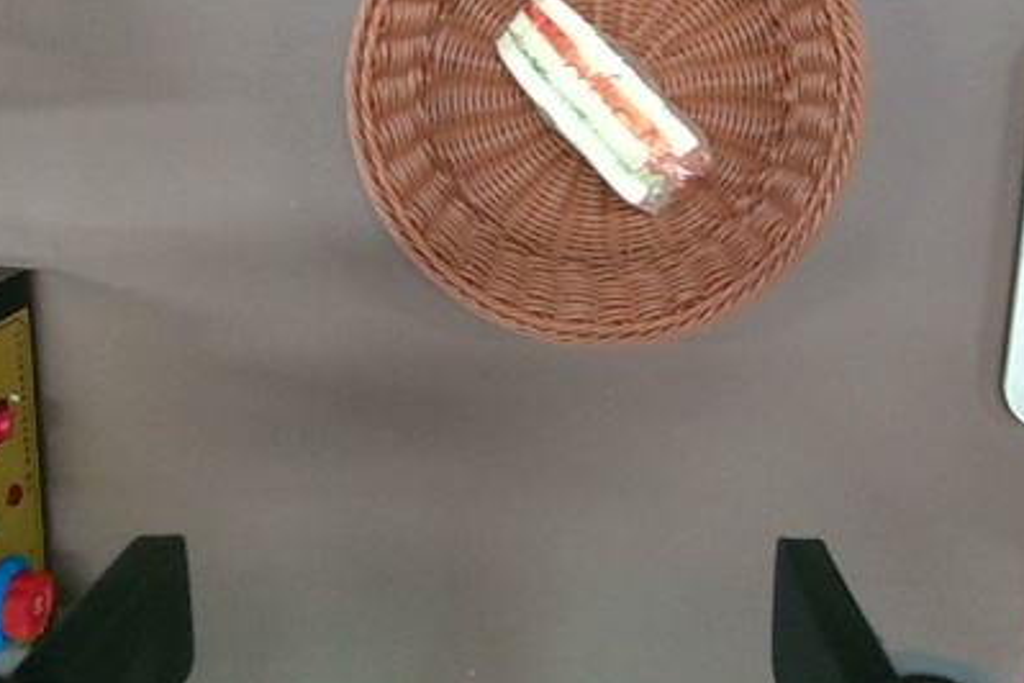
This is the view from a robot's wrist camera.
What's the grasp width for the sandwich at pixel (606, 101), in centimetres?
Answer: Close to 5.1 cm.
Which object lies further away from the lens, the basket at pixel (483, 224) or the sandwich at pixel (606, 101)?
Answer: It's the basket.
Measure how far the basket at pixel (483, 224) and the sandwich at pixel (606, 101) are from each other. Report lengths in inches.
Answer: That's roughly 5.4 in.
